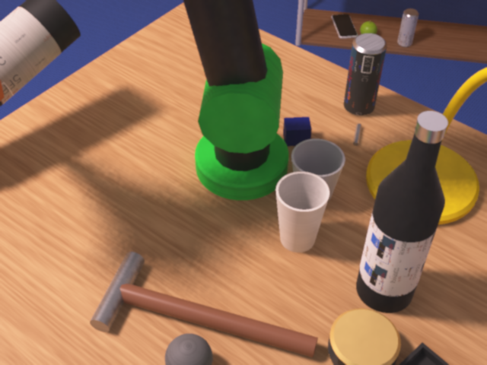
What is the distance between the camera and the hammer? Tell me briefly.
Roughly 33.3 inches from the viewpoint.

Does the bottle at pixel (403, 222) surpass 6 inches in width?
No

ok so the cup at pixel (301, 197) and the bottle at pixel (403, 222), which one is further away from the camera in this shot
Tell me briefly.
It's the cup.

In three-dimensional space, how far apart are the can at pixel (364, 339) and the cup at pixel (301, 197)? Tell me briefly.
~8.5 inches

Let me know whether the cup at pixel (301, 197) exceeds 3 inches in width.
No

